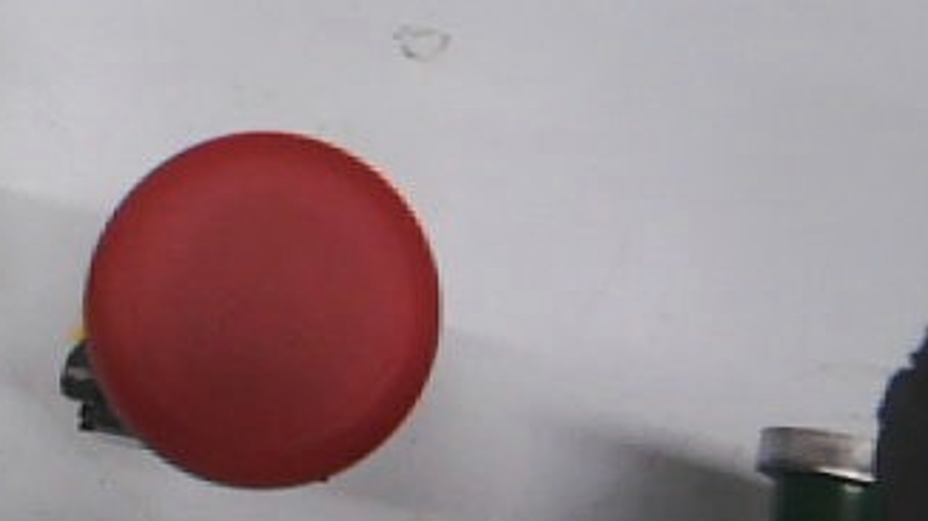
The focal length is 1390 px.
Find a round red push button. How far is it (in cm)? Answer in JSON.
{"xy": [263, 308], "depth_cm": 14.9}
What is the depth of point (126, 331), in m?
0.146
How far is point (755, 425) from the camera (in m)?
0.235
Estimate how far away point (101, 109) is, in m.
0.228
